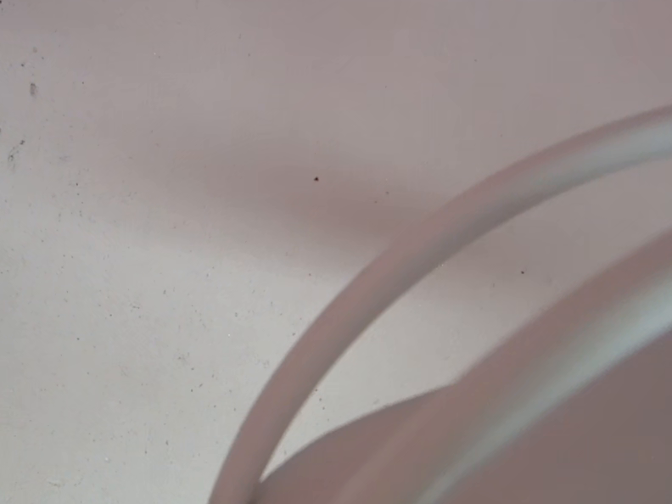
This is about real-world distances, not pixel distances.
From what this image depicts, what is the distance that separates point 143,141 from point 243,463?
228 millimetres

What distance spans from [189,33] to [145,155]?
65 mm

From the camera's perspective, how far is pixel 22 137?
256mm

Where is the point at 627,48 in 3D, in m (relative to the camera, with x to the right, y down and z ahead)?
(0.175, -0.116, 0.423)

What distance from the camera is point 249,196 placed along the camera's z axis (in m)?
0.305

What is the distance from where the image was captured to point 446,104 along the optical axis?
36.2 centimetres

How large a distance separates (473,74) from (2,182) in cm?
27.1

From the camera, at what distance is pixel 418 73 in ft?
1.168

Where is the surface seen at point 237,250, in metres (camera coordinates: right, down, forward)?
(-0.054, 0.000, 0.299)

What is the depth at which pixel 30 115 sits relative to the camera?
259 millimetres

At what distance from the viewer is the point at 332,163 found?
327 mm

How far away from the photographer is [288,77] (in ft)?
1.051

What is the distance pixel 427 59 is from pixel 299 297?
15.0 centimetres

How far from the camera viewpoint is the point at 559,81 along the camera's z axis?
1.307 feet

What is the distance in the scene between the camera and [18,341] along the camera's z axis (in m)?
0.247

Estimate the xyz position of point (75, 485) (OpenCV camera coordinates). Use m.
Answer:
(-0.128, 0.108, 0.252)

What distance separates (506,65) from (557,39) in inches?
1.60

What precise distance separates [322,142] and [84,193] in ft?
0.431
